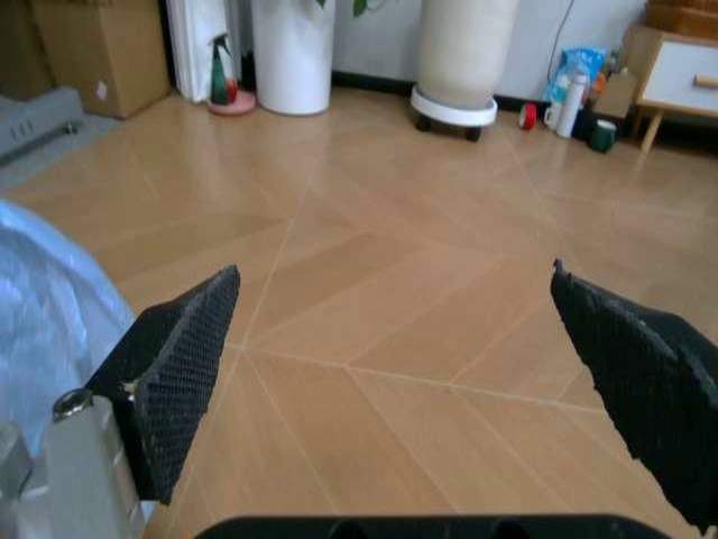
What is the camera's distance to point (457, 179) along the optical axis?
1300mm

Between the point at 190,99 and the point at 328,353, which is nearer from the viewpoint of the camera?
the point at 328,353

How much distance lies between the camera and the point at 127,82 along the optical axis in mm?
1354

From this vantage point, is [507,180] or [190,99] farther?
[190,99]

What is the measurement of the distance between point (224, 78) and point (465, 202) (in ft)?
3.490

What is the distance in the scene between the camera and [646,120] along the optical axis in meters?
1.820

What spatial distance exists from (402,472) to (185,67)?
1536mm

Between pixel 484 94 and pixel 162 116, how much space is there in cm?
131.4

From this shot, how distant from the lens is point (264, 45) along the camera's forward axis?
1493 mm

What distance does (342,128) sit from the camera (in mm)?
1532

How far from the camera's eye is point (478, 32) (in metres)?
1.375

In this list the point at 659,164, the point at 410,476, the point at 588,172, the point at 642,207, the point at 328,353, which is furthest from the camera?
the point at 659,164

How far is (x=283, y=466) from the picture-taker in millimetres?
541

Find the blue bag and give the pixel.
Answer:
[45,292]

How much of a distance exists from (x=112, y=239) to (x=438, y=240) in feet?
2.738

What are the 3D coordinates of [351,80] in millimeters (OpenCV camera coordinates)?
(-32, -785, 1970)

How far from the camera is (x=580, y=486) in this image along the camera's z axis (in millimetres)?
562

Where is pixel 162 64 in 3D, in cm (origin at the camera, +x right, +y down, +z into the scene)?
(-84.0, -66.6, 152.9)
